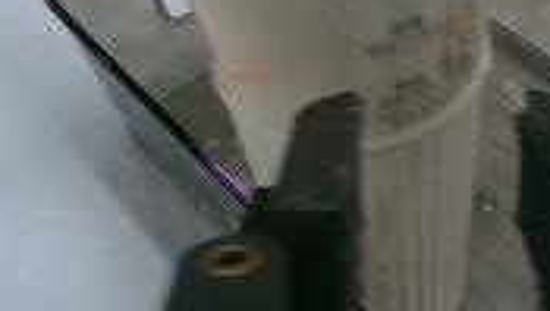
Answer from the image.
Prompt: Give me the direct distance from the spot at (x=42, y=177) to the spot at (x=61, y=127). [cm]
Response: 2.4cm.

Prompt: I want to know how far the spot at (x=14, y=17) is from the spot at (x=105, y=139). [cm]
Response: 9.8cm.

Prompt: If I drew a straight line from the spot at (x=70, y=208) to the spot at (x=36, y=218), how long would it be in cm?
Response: 1.3cm.

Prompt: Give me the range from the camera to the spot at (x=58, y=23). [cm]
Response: 33.7cm.

